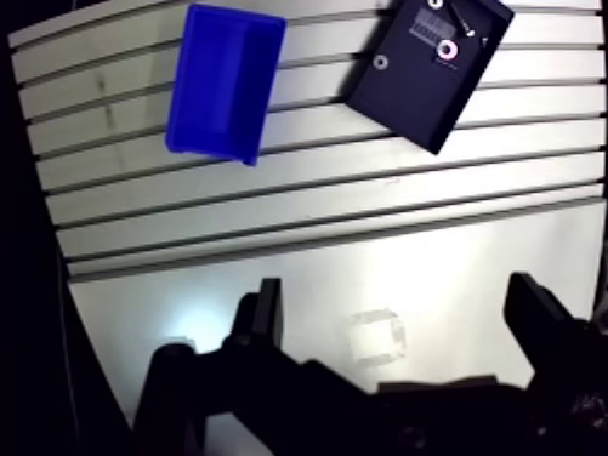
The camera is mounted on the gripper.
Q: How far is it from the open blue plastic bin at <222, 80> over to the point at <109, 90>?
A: 14.2 cm
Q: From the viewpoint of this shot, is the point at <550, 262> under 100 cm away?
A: yes
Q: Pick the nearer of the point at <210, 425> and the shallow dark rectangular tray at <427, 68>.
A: the shallow dark rectangular tray at <427, 68>
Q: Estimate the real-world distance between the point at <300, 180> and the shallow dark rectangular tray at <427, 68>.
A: 20.9 cm
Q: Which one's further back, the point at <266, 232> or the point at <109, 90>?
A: the point at <266, 232>
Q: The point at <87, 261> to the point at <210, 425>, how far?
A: 32.6 cm
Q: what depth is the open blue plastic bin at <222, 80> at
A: 52.3 cm
